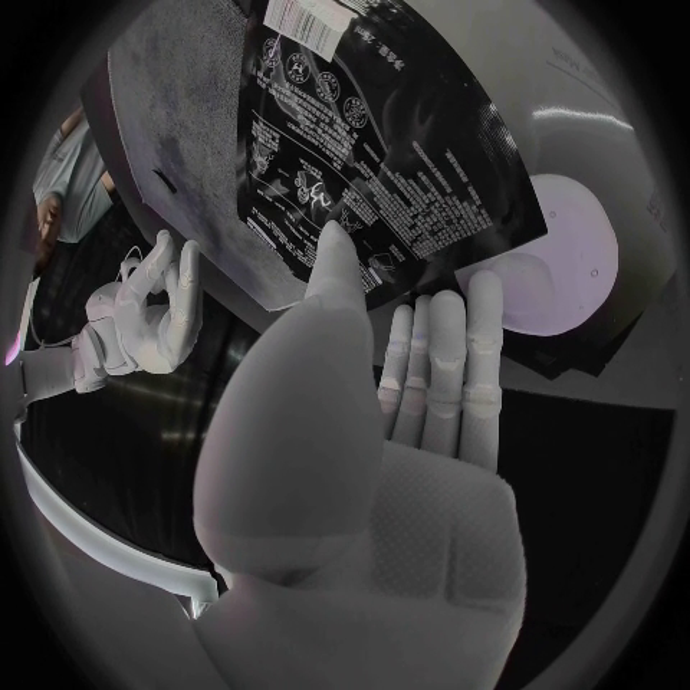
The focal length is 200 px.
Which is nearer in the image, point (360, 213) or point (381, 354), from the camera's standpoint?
point (360, 213)

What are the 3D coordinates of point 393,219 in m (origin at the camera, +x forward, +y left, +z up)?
(0.090, -0.024, 0.052)

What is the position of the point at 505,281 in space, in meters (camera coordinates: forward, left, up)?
(0.085, -0.089, 0.029)

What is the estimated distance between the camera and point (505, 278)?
3.30 inches

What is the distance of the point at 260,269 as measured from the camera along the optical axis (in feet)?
0.713

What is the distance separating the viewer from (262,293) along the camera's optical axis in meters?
0.291

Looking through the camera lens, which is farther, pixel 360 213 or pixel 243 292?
pixel 243 292

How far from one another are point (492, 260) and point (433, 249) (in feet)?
0.107

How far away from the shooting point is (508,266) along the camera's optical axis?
78 mm

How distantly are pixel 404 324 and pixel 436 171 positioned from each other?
0.308 feet

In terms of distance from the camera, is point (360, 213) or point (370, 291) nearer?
point (360, 213)

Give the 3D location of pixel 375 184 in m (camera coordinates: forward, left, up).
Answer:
(0.079, -0.014, 0.061)

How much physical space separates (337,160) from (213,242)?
225 mm

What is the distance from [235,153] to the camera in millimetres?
90

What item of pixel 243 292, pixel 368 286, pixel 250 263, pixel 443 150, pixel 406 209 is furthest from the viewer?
pixel 243 292

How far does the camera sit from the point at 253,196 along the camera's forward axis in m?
0.114

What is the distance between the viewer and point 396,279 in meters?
0.126

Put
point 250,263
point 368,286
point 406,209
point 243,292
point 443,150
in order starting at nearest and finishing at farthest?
point 443,150, point 406,209, point 368,286, point 250,263, point 243,292

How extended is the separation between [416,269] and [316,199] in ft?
0.222

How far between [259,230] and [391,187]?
116mm

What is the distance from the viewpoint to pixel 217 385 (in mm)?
1164

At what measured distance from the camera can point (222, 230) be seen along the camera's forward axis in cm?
17.8
